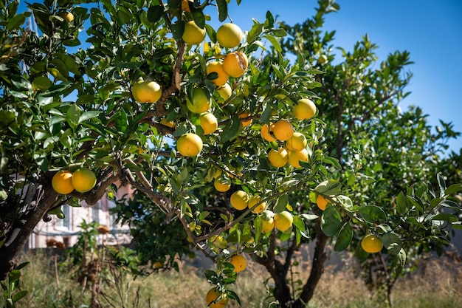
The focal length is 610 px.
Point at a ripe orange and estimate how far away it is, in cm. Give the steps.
Location: (146, 91)
Opposite edges: (131, 90), (161, 92)
Apparent span = sqrt((161 - 131)^2 + (92 - 90)^2) = 30 px
True span: about 8.6 cm
Depth = focal length * true span / apparent span = 610 * 8.6 / 30 = 174.9 cm
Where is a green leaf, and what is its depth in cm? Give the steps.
Location: (331, 221)
Opposite edges: (330, 235), (331, 205)
Apparent span = sqrt((331 - 330)^2 + (235 - 205)^2) = 30 px
True span: about 9.6 cm
Depth = focal length * true span / apparent span = 610 * 9.6 / 30 = 195.2 cm
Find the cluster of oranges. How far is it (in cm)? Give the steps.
Location: (74, 181)
Opposite edges: (52, 183), (95, 178)
Apparent span = sqrt((95 - 52)^2 + (183 - 178)^2) = 43 px
True span: about 13.0 cm
Depth = focal length * true span / apparent span = 610 * 13.0 / 43 = 184.4 cm
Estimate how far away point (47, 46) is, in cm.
210.4
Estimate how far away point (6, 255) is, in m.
2.234
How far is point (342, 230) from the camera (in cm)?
193.6
